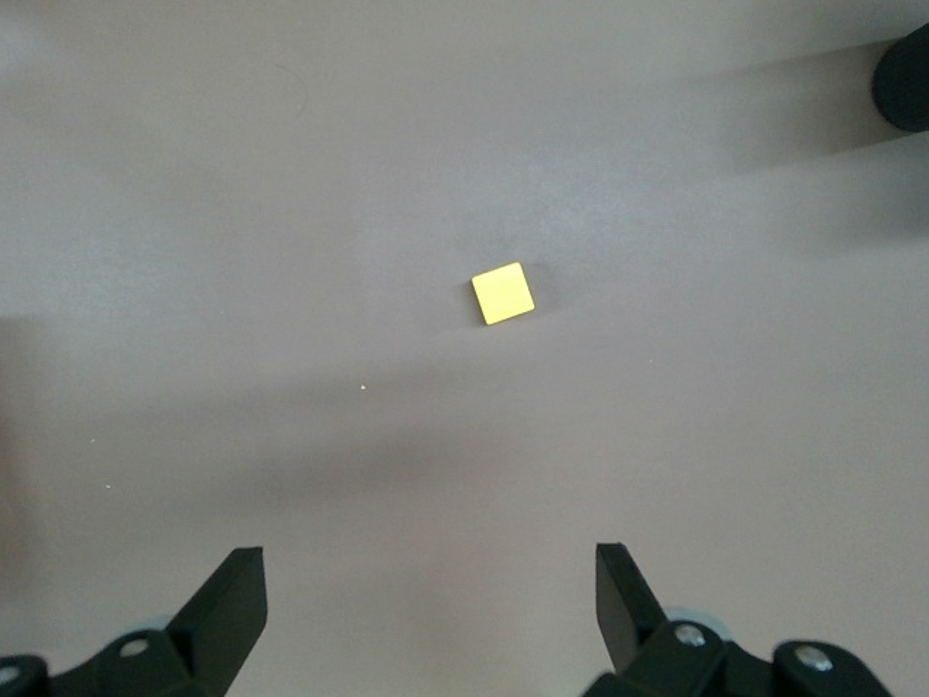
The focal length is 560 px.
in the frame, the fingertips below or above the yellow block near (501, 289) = below
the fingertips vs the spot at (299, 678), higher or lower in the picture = higher
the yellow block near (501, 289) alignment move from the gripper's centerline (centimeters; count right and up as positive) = +4.7, +7.4
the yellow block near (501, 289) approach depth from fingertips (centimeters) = 39.6
